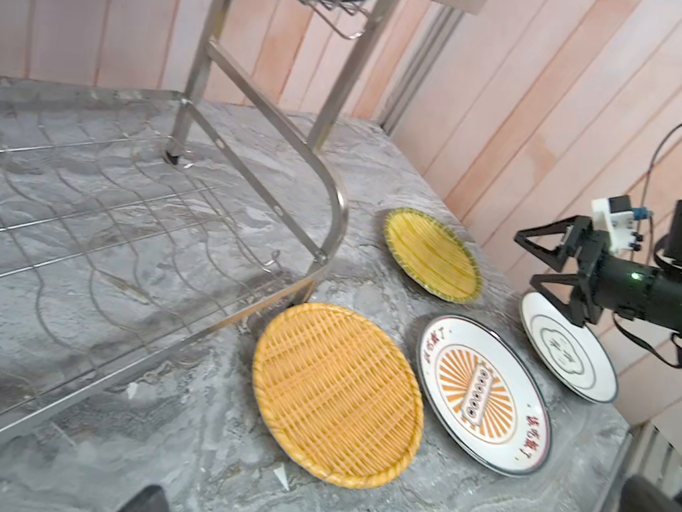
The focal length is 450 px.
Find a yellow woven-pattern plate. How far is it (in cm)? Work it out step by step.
Position in the image: (336, 392)
Opposite edges: (269, 326), (408, 465)
Span in the image = √((408 − 269)² + (465 − 326)²) = 197 px
Real span ≈ 17.6 cm
Distance from the camera = focal length × real span / span in the image = 450 × 17.6 / 197 = 40.2 cm
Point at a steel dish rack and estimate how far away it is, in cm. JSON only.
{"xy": [19, 256], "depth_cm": 36.5}
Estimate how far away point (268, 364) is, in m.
0.405
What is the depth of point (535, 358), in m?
0.686
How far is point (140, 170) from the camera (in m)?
0.496
